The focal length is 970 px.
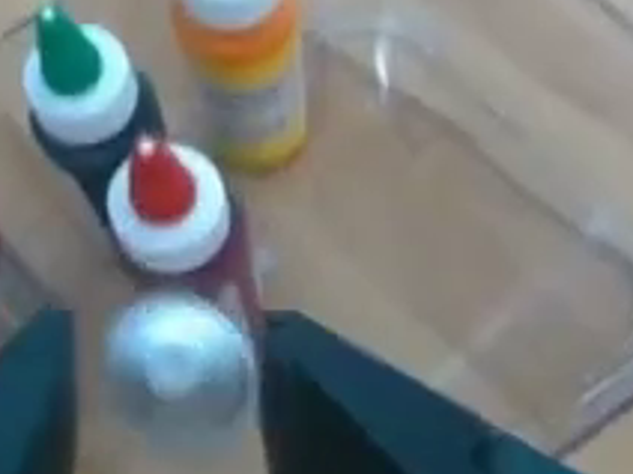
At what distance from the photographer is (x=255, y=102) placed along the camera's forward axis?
11.41 inches

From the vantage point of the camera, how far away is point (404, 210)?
0.326 meters

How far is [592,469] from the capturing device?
29.7 cm

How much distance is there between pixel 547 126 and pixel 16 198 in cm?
17.8

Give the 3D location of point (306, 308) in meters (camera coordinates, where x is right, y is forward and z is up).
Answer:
(-0.005, 0.314, -0.022)

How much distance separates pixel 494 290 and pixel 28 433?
254 mm

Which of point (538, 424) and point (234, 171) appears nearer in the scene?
point (538, 424)

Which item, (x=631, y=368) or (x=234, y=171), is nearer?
(x=631, y=368)

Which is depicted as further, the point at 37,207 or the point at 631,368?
the point at 37,207

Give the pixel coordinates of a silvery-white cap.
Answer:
(177, 350)

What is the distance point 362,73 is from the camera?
34.5cm

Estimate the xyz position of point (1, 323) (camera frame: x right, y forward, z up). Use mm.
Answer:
(-105, 313, -29)

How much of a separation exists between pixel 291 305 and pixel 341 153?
2.19 inches

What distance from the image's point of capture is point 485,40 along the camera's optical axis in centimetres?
34.9

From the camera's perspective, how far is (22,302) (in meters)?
0.315

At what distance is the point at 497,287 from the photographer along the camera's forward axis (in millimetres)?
316

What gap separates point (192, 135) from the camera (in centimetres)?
33.7

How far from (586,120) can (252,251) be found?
4.52 inches
